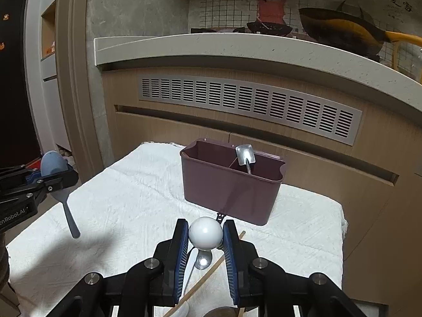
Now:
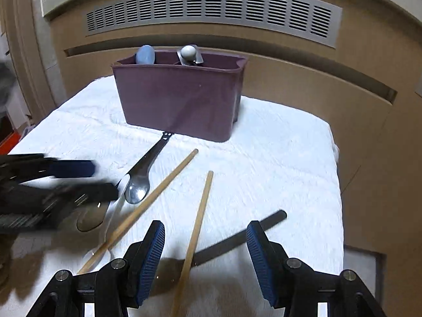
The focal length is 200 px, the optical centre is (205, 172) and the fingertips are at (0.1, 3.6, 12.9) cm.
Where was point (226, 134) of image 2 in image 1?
[266, 220]
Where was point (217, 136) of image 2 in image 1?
[259, 220]
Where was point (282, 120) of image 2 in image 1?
[305, 205]
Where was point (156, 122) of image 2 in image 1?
[211, 204]
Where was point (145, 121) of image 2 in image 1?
[202, 201]
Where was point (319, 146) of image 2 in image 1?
[331, 227]
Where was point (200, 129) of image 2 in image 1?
[246, 213]
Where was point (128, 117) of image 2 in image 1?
[187, 195]
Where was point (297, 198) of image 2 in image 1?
[311, 268]
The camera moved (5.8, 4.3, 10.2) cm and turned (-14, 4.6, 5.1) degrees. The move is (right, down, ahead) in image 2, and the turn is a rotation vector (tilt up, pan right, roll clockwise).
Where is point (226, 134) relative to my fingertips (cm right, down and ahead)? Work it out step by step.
Match in image 1: (266, 220)
Lens distortion: too large to triangulate
Depth by eye: about 27.0 cm
Right of the camera: about 3.0 cm
Down from the camera: about -5.2 cm
From the fingertips = (right, down, depth) - fingertips = (3.0, -5.2, 27.0) - (0.1, 3.6, 12.9) = (2.9, -8.8, 14.1) cm
If I closed now, would that point be between the fingertips? no
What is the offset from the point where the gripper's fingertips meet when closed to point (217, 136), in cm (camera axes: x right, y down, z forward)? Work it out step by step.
Match in image 1: (259, 220)
Lens distortion: too large to triangulate
Depth by eye: about 27.0 cm
Right of the camera: about 1.7 cm
Down from the camera: about -5.0 cm
From the fingertips = (right, down, depth) - fingertips = (1.7, -5.0, 27.0) - (0.1, 3.6, 12.9) = (1.6, -8.6, 14.1) cm
If I closed now, would that point be between the fingertips? no
